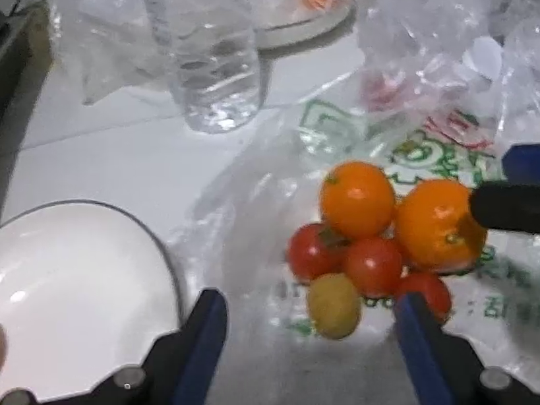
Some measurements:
After releasing the orange seen at (441, 239), which way in the camera image should the wrist move to get to the small yellow-brown round fruit seen at (335, 305), left or right?
=> left
A card covers exactly one half of the image, left or right. Which half must it be if the orange seen at (441, 239) is showing?
=> left
With a dark bar growing down from the image's top, would the small yellow-brown round fruit seen at (335, 305) stay uncovered longer than the orange seen at (441, 239)?
=> yes
With a dark bar growing down from the image's top, would the small yellow-brown round fruit seen at (335, 305) stay uncovered longer than the orange seen at (441, 239)?
=> yes
